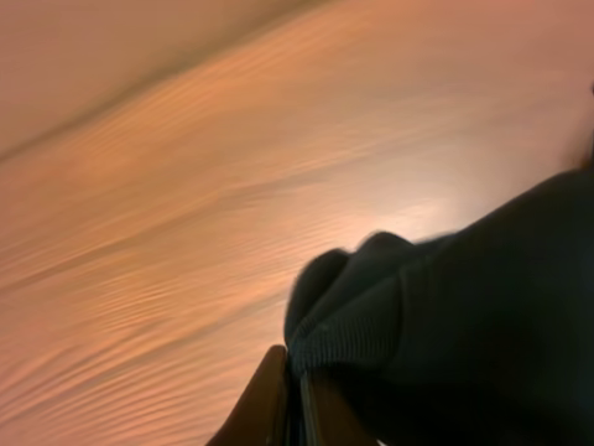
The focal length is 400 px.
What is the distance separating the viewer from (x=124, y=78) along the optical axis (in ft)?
1.46

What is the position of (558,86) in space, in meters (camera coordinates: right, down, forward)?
(0.203, -0.106, 0.311)

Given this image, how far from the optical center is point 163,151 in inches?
16.90

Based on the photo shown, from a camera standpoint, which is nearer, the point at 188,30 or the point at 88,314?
the point at 188,30

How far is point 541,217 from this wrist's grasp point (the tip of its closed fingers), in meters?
0.21

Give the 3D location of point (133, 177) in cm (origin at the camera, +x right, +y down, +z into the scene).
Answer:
(-18.0, -5.0, 43.7)

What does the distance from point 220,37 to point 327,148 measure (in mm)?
176

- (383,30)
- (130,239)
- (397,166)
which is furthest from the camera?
(130,239)

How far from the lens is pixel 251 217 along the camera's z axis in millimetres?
382

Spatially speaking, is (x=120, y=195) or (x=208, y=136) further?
(x=120, y=195)

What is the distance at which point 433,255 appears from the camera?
0.846 feet

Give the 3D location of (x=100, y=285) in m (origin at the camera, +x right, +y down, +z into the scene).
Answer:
(-0.212, 0.067, 0.430)

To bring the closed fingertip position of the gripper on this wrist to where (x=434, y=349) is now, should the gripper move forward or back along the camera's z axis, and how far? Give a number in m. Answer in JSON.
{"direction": "forward", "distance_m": 0.139}

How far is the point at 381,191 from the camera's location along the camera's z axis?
344 millimetres

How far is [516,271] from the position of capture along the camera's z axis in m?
0.24

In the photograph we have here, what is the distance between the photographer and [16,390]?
1.464 ft

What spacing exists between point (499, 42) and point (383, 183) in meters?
0.15

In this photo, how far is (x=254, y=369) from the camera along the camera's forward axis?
1.176 feet

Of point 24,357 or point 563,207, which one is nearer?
point 563,207

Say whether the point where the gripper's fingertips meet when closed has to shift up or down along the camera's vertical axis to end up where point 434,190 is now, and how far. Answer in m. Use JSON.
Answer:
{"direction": "up", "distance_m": 0.061}

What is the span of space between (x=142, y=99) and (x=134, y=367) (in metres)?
0.29

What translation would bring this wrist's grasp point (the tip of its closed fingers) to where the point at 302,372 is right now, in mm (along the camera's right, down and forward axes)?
(2, -6, -17)

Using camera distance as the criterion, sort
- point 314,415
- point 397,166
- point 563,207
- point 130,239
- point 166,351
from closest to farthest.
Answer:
point 314,415 → point 563,207 → point 397,166 → point 166,351 → point 130,239

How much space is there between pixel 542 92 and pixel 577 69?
2.9 cm

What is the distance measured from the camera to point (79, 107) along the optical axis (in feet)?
1.53

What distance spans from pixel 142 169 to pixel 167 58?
0.405 ft

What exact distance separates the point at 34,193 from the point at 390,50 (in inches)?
17.42
